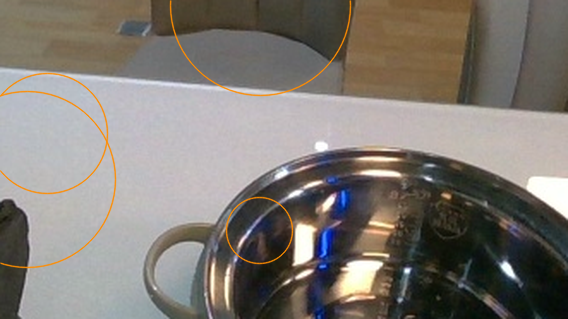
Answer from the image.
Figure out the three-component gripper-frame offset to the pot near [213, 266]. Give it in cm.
Left by 2.5 cm, down by 20.9 cm, forward by 20.5 cm.

